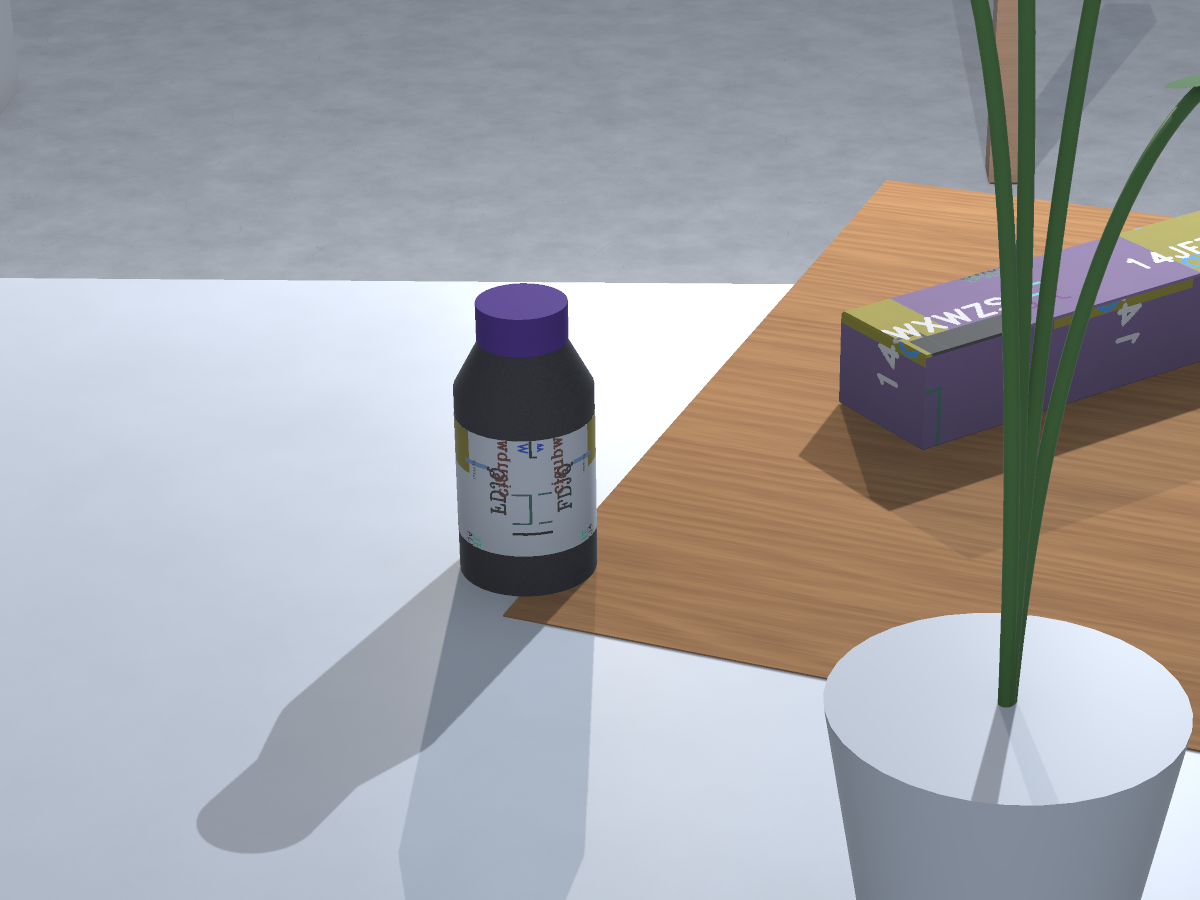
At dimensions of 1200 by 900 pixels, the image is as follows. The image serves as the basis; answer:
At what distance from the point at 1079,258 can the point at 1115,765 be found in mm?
432

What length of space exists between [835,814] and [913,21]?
3209 mm

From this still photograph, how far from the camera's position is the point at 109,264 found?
311.9 centimetres

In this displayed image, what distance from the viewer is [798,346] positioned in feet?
3.55

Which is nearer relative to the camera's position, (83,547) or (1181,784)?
(1181,784)

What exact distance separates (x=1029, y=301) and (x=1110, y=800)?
120 mm

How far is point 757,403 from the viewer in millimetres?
1035

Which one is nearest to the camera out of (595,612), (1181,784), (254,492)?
(1181,784)

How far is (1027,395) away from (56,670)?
0.36 m

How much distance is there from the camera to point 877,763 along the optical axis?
0.66 m

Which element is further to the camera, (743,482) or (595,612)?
(743,482)

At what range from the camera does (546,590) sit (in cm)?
90.4

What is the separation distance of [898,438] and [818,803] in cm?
24.3

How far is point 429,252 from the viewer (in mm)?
3138

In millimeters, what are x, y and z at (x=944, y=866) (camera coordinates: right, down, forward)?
(83, 100, 661)

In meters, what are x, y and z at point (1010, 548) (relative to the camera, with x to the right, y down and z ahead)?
(0.099, 0.024, 0.663)

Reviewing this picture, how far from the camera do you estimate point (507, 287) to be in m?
0.89

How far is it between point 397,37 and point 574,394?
3044mm

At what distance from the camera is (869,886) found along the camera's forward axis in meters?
0.69

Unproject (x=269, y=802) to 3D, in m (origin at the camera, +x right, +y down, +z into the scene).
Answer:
(-0.096, 0.102, 0.798)

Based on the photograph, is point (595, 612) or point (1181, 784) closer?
point (1181, 784)

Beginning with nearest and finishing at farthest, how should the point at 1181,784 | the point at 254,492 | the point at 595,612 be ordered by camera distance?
1. the point at 1181,784
2. the point at 595,612
3. the point at 254,492

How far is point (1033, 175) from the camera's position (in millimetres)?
631
